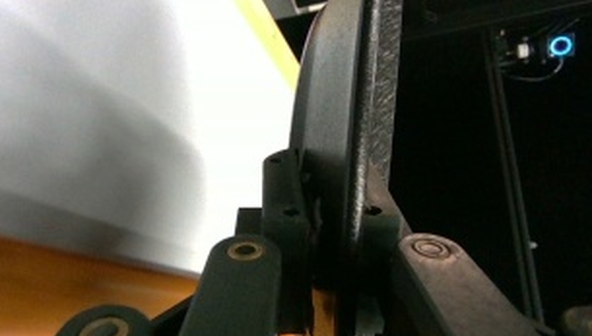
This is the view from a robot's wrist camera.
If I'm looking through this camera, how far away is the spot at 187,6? 28.8 centimetres
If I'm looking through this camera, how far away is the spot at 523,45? 146.6 centimetres
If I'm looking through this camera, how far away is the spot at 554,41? 144.9 centimetres
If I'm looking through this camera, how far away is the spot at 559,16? 138.8 centimetres
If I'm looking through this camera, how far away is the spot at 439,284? 6.6 centimetres
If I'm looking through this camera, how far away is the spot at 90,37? 19.7 centimetres
